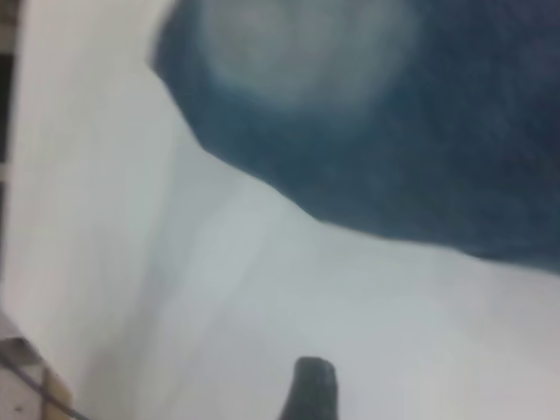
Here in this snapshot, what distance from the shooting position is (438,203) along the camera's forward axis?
275 mm

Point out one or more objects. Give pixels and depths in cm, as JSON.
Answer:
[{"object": "denim", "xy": [448, 106], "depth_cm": 26.7}]

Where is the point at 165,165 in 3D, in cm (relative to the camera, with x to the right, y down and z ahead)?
(-9.1, -3.5, 51.3)

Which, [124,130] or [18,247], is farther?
[18,247]

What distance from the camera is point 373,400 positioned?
33.2cm

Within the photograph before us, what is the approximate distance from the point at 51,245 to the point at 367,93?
0.52m

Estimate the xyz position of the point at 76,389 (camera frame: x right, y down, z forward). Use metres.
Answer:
(-0.207, 0.183, 0.653)

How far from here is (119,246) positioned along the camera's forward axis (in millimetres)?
580

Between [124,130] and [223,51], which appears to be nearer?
[223,51]

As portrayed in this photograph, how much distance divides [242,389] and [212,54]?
0.22 meters

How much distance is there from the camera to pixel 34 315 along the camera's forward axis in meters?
0.76

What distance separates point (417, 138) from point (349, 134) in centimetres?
3.9

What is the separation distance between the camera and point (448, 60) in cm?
27.1

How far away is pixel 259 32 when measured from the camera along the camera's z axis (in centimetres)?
36.2

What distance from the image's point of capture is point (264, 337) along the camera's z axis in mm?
407

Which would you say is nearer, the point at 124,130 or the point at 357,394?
the point at 357,394

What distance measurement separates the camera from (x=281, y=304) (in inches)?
15.48

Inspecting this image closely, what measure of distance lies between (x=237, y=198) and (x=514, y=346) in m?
0.22
